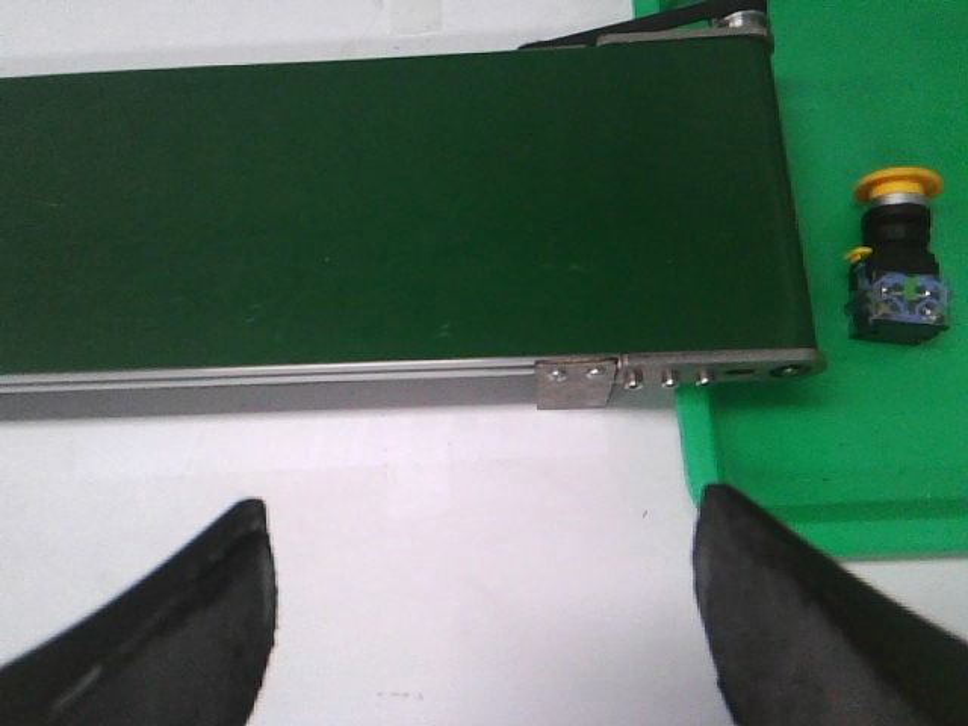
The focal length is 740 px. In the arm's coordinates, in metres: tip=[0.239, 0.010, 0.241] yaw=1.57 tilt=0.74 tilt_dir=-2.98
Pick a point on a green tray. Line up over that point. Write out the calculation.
Green tray: pixel (855, 449)
Spot straight below the gripper: (572, 602)
Offset right in the picture ≈ 0.133 m
Offset up in the picture ≈ 0.062 m
Picture right, in the arm's axes = (cos(yaw), sin(yaw)) = (cos(1.57), sin(1.57)) = (0.001, 1.000)
Picture up, in the arm's axes = (-sin(yaw), cos(yaw)) = (-1.000, 0.001)
Move = offset right · picture right + offset up · picture up = 0.133 · (0.001, 1.000) + 0.062 · (-1.000, 0.001) = (-0.062, 0.133) m
New position = tip + move = (0.239, 0.010) + (-0.062, 0.133) = (0.177, 0.143) m
Distance to move = √((-0.062)² + 0.133²) = 0.147 m
Already lined up (within 0.02 m)? 0.147 ≥ 0.02, so no
